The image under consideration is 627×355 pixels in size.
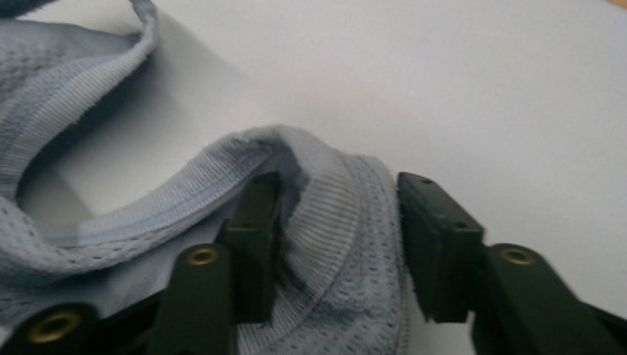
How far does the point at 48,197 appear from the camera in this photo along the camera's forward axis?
0.389 ft

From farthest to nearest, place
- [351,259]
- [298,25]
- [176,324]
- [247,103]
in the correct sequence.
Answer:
[298,25]
[247,103]
[351,259]
[176,324]

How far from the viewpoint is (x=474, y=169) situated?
13.0cm

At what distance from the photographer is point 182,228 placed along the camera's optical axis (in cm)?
9.2

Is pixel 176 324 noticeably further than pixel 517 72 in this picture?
No

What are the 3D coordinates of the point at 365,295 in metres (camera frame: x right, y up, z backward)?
(0.012, -0.027, -0.078)

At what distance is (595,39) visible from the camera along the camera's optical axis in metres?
0.16

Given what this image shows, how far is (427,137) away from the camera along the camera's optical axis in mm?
135

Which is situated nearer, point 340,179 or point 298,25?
point 340,179

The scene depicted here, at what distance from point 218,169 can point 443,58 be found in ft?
0.38

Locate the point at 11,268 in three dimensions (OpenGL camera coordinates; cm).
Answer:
(-7.4, -2.2, -8.1)

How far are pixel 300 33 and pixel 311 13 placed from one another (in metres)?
0.01

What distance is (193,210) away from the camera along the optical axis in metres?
0.09

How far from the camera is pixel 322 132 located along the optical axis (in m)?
0.14

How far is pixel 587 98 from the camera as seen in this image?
0.15 meters

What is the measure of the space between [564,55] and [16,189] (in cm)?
22.3

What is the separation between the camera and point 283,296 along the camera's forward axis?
8.1 centimetres

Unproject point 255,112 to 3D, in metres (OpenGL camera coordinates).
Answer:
(-0.024, 0.027, -0.138)

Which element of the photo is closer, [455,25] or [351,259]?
[351,259]

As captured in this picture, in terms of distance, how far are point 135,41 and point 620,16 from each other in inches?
9.13

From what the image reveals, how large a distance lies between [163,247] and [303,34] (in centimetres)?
11.4

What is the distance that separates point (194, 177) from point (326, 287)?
49 mm

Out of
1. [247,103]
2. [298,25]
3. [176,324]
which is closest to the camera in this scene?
[176,324]
